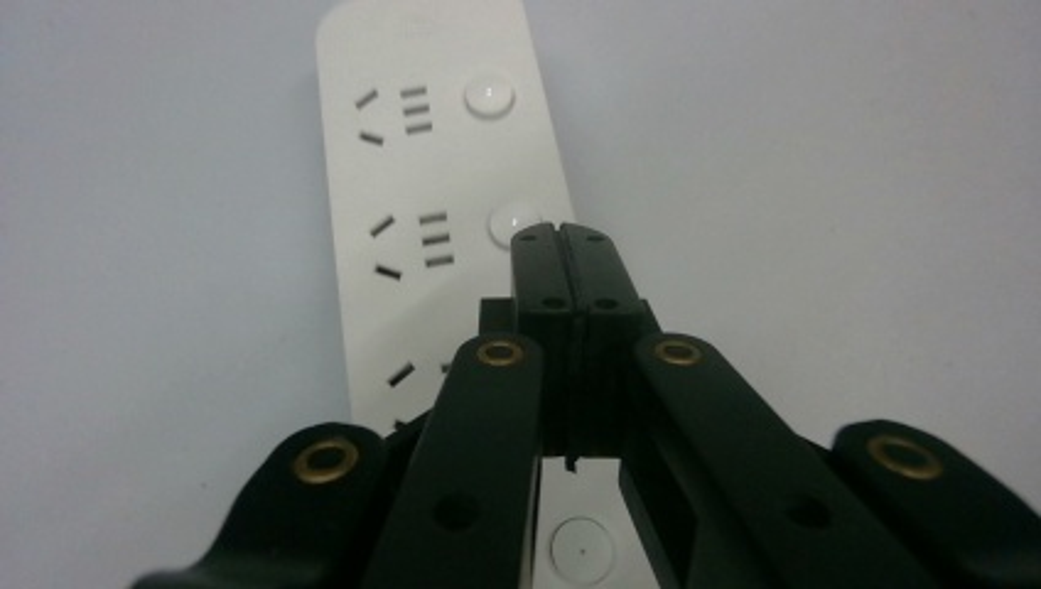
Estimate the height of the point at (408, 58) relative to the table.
1.2 in

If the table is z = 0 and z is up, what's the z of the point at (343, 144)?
1.1 in

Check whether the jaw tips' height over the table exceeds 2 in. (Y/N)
Y

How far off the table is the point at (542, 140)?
1.1 in

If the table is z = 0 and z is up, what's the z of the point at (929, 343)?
0.0 in

